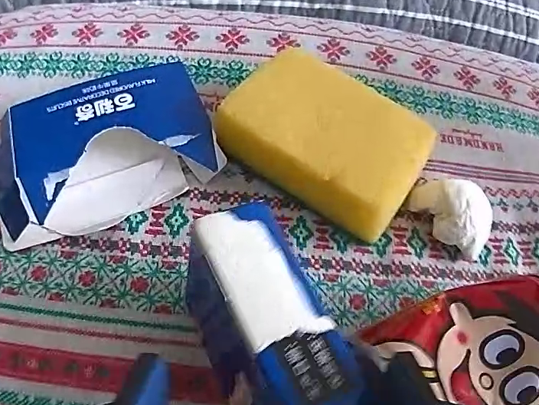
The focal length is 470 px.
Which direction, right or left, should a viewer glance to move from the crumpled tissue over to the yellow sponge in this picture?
Left.

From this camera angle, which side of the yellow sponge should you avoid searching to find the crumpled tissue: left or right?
Left.

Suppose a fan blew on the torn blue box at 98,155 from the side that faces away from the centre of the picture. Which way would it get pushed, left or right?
Right.

